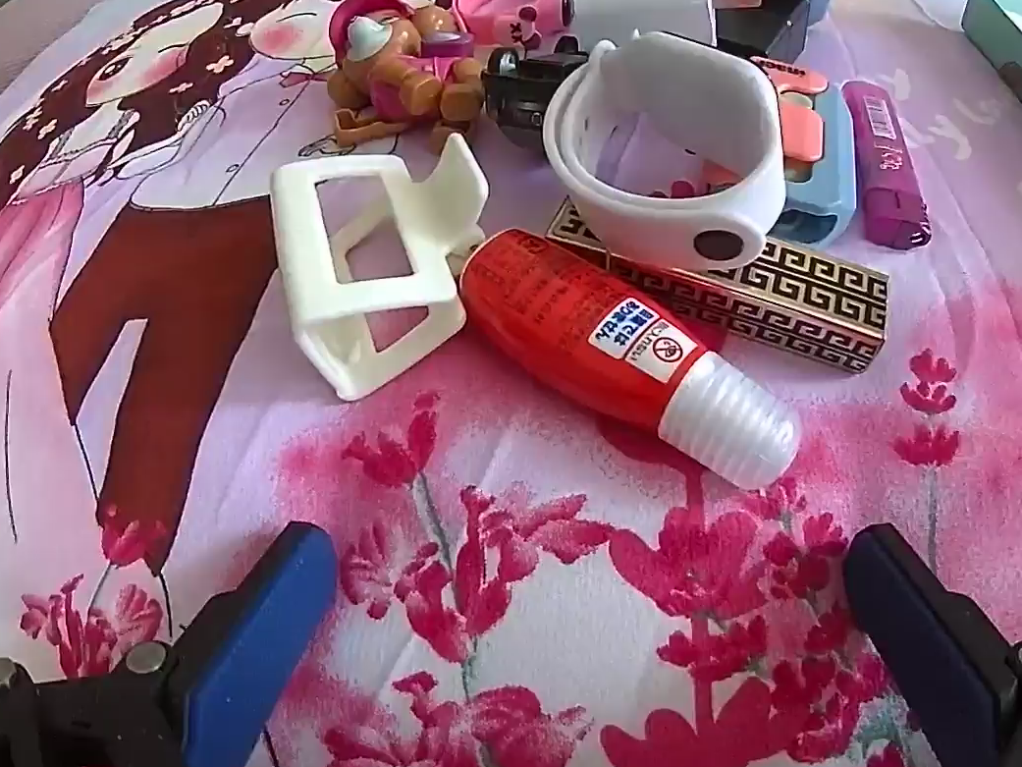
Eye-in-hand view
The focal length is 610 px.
Q: Width across the white ribbed cap at (724,419), please. Answer in cm.
A: Maybe 1.8 cm.
Q: What's the camera's distance to the white ribbed cap at (724,419), in cm?
A: The white ribbed cap at (724,419) sits about 10.7 cm away.
Q: If I'm looking through this camera, how far away is the gold patterned box, in cm?
A: Approximately 12.4 cm.
Q: Give me the depth of the brown toy dog. Answer in cm.
A: Its depth is about 16.1 cm.
